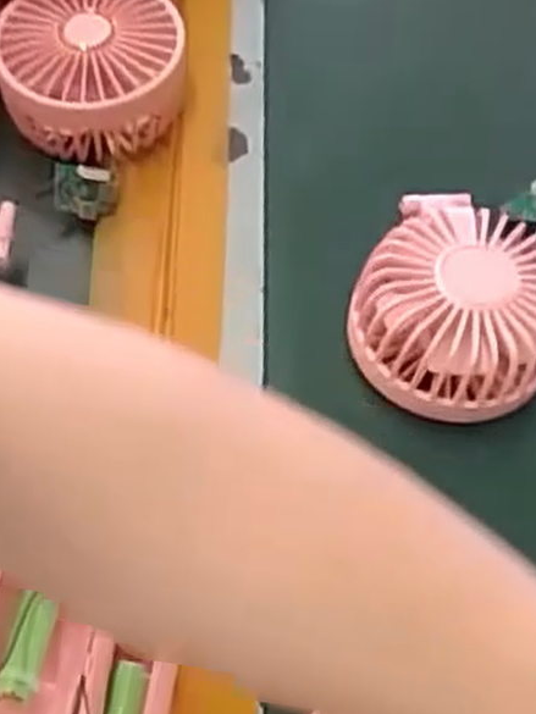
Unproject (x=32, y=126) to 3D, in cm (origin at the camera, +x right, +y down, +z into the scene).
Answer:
(-11.3, -10.6, 46.5)

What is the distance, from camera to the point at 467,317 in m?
0.401

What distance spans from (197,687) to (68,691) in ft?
0.154

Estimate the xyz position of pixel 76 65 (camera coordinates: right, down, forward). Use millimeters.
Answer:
(-91, -132, 465)

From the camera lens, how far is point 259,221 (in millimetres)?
511

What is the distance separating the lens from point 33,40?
0.462m

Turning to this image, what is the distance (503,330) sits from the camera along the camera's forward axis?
0.403 m

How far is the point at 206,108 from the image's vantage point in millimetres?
491

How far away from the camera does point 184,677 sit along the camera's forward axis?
1.074ft

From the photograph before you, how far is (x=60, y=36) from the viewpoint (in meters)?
0.460

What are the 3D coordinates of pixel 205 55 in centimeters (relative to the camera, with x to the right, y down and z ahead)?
(-3.4, -14.7, 51.0)

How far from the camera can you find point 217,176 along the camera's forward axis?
48.1cm

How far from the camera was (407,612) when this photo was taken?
22.6 cm
